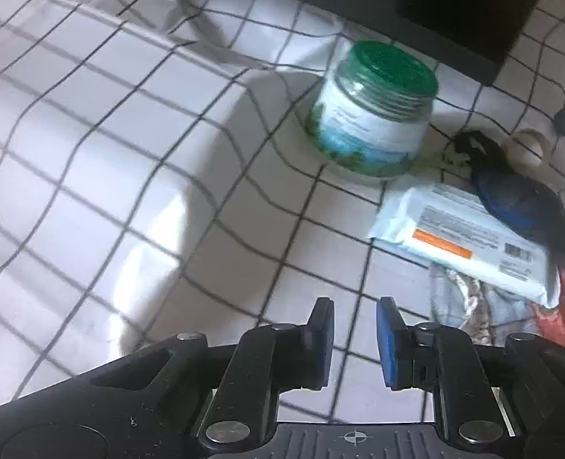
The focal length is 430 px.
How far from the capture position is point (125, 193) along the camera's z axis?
0.211 meters

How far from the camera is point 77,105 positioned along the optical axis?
8.85 inches

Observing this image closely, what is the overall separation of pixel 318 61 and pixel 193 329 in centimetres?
25.4

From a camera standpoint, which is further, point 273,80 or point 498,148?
point 498,148

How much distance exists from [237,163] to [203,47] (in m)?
0.103

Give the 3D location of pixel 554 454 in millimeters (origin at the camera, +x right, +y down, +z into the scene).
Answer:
(39, 35, 48)

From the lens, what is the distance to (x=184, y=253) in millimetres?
206

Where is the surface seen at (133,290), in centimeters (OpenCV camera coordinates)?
(-7.1, 2.9, 19.2)

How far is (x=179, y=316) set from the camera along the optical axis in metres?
0.199

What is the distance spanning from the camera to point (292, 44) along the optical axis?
36.0 cm

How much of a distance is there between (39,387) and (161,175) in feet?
0.398

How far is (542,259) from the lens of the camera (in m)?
0.248

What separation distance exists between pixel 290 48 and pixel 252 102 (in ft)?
0.426

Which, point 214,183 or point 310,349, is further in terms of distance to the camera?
point 214,183

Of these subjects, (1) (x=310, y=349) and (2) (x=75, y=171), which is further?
(2) (x=75, y=171)

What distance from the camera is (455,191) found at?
301mm

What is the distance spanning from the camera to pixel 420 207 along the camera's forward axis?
0.923ft

